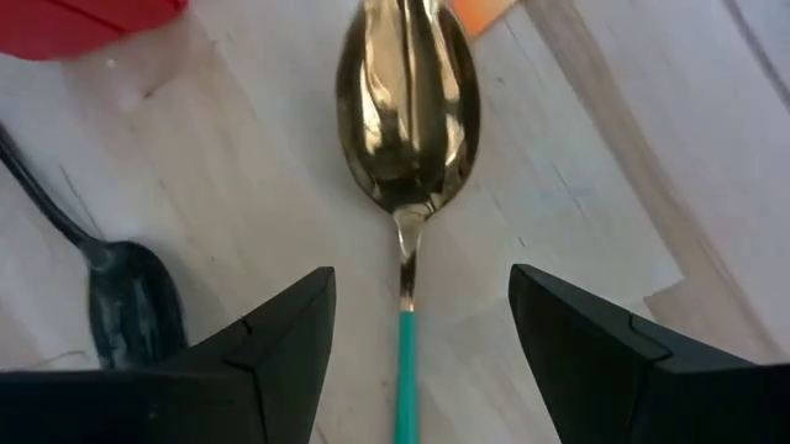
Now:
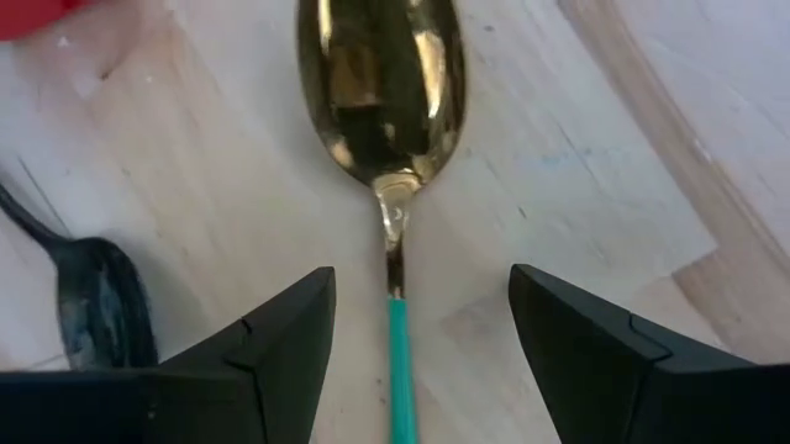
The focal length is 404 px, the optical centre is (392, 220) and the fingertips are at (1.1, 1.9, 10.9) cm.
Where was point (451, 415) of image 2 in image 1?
[448, 415]
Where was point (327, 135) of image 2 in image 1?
[357, 167]
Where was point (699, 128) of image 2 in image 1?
[672, 175]
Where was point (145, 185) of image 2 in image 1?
[178, 195]
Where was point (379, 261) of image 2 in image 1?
[393, 277]
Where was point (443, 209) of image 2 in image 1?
[453, 233]
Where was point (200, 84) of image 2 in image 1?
[238, 108]
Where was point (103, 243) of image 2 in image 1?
[135, 248]
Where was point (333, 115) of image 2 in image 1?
[364, 151]
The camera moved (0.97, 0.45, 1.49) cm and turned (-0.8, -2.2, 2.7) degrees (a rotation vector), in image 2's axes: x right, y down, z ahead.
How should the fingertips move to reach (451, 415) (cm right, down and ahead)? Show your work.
In image 1: (448, 415)
Lens distortion: small
Corrected for the turn = (448, 415) rotated by (0.8, 2.2, -2.7) degrees = (472, 406)
Disparity in x = 472 - 451 = 21 px
Pixels from centre = 472 - 392 = 80 px
Depth = (focal length * move right - pixels from centre * move ahead) / disparity = (404 * 0.97 - 80 * 1.49) / 21 = (391.88 - 119.2) / 21 = 272.68 / 21 = 13.0 cm
Right of the camera = (x - centre x) * depth / focal length = (451 - 392) * 13.0 / 404 = 1.9 cm
Down from the camera = (y - centre y) * depth / focal length = (415 - 220) * 13.0 / 404 = 6.3 cm
From the fingertips = (right, down, depth) - fingertips = (1.9, 6.3, 13.0) - (1.1, 1.9, 10.9) = (0.8, 4.4, 2.1) cm
Between the fingers? no
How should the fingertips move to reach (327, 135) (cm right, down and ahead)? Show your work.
In image 1: (357, 167)
Lens distortion: small
Corrected for the turn = (357, 167) rotated by (0.8, 2.2, -2.7) degrees = (370, 163)
Disparity in x = 370 - 327 = 43 px
Pixels from centre = 370 - 392 = -22 px
Depth = (focal length * move right - pixels from centre * move ahead) / disparity = (404 * 0.97 - (-22) * 1.49) / 43 = (391.88 - (-32.78)) / 43 = 424.66 / 43 = 9.9 cm
Right of the camera = (x - centre x) * depth / focal length = (327 - 392) * 9.9 / 404 = -1.6 cm
Down from the camera = (y - centre y) * depth / focal length = (135 - 220) * 9.9 / 404 = -2.1 cm
From the fingertips = (right, down, depth) - fingertips = (-1.6, -2.1, 9.9) - (1.1, 1.9, 10.9) = (-2.7, -4.0, -1.0) cm
Between the fingers? no
